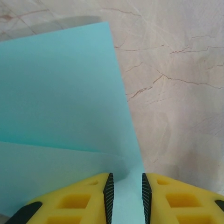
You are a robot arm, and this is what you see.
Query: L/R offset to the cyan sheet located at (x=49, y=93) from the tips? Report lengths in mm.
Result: Left: 30 millimetres.
